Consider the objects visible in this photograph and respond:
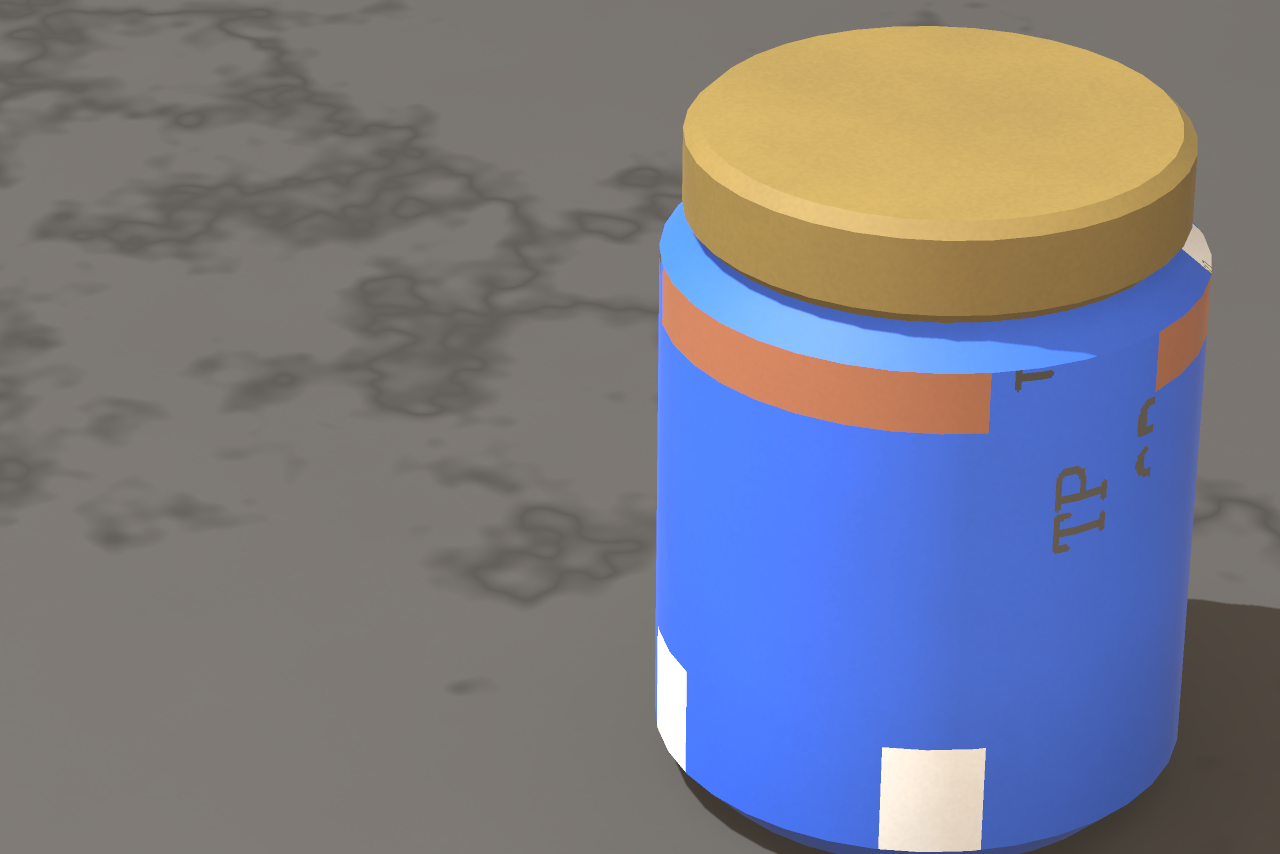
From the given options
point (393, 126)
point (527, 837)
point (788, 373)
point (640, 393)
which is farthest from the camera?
point (393, 126)

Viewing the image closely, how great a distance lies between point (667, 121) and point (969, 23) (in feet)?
0.264

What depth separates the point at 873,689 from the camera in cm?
61.5

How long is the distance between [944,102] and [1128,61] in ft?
0.925

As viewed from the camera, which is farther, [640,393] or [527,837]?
[640,393]

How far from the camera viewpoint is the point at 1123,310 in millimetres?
601

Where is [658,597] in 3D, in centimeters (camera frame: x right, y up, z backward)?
(0.3, -2.5, -64.6)

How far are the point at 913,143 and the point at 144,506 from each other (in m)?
0.175

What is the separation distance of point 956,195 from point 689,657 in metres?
0.084

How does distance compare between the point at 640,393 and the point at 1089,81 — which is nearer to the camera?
the point at 1089,81

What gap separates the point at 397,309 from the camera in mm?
793

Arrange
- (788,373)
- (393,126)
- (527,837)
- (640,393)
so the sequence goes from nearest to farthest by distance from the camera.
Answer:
(788,373) < (527,837) < (640,393) < (393,126)

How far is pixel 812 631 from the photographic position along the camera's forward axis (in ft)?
2.015

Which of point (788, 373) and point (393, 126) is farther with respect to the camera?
point (393, 126)

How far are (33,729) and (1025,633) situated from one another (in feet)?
0.505

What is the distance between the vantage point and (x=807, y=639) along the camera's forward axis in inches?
24.22

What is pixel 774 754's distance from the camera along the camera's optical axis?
627mm

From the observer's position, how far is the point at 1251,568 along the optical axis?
28.00 inches

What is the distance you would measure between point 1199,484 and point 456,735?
0.474 ft

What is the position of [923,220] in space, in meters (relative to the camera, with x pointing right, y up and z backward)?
(0.037, 0.027, -0.587)

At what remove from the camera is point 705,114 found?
61.7 centimetres

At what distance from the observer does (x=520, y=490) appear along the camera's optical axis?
733 mm

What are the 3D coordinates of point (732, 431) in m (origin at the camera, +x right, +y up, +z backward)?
(0.013, -0.001, -0.610)
